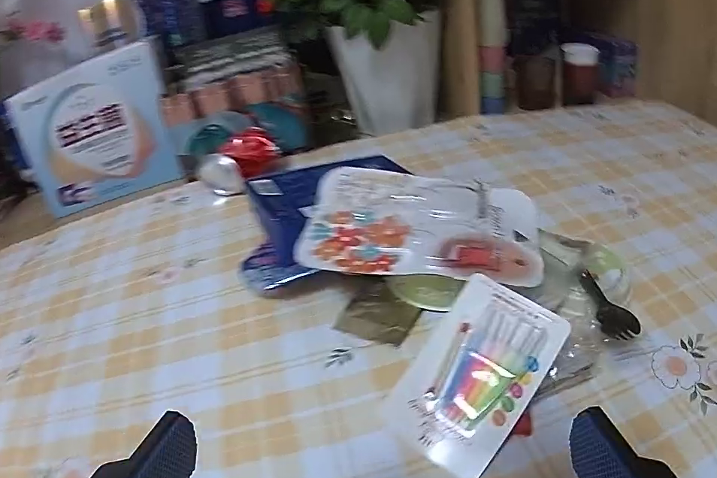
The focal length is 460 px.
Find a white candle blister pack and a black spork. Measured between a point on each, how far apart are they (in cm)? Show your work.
White candle blister pack: pixel (480, 374), depth ≈ 25.2 cm
Black spork: pixel (608, 307), depth ≈ 28.5 cm
Difference in the image plane ≈ 10.4 cm
Depth difference = 28.5 - 25.2 = 3.3 cm
Straight-line distance = √(difference in the image plane² + depth difference²) = √(10.4² + 3.3²) = 10.9 cm
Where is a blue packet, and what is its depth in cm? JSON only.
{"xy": [283, 216], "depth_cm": 36.1}
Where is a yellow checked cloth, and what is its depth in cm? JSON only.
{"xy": [155, 322], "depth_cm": 36.7}
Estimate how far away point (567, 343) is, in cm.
28.4
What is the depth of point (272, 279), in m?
0.357
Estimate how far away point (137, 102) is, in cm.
59.2
